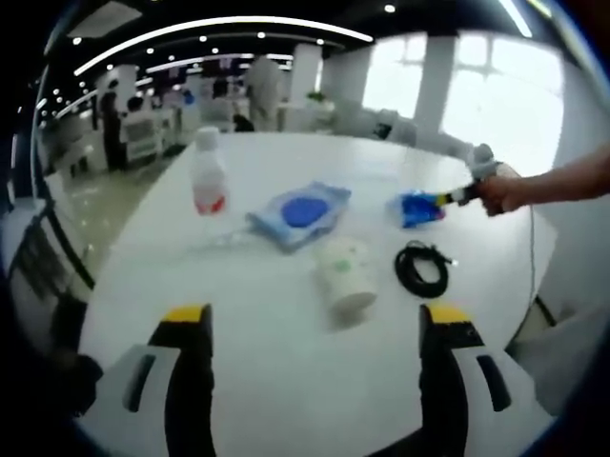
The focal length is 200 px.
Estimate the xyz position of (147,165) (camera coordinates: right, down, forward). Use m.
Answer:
(-2.485, -0.881, 2.178)

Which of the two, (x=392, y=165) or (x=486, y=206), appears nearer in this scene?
(x=486, y=206)

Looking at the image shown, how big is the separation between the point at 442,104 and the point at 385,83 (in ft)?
5.251

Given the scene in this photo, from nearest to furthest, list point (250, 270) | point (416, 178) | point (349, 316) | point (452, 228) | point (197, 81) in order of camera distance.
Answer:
point (349, 316)
point (250, 270)
point (452, 228)
point (416, 178)
point (197, 81)

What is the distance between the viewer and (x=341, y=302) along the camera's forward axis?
0.670ft

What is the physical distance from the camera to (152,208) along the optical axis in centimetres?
34.6

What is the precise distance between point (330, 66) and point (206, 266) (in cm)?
662.2

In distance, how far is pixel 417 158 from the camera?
1.036m

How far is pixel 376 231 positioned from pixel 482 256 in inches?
11.56

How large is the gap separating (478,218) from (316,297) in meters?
0.635

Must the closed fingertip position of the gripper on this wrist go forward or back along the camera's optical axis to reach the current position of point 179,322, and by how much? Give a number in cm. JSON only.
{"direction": "back", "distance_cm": 5.0}

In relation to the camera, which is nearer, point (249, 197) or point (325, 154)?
point (249, 197)

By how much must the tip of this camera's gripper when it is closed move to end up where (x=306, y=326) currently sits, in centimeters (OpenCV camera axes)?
(-0.5, 6.7, 8.7)

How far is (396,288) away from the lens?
0.888 feet

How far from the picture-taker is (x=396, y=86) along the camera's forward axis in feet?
9.670

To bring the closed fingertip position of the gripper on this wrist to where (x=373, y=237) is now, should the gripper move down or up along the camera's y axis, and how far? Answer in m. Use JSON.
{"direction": "up", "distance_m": 0.025}

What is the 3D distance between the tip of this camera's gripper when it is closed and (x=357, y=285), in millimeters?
99

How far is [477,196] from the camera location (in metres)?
0.320

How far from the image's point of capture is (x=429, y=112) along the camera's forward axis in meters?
2.365

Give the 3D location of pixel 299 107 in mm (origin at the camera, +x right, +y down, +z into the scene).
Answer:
(-202, -1765, 2695)

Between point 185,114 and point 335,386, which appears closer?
point 335,386

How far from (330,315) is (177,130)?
3.730 meters

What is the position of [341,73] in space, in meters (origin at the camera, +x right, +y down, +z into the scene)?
(0.788, -4.150, 4.432)

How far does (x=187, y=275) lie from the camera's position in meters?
0.237

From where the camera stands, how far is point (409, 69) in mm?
2516

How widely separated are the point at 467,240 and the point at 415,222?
6.86 inches

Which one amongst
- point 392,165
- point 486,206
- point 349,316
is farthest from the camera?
point 392,165
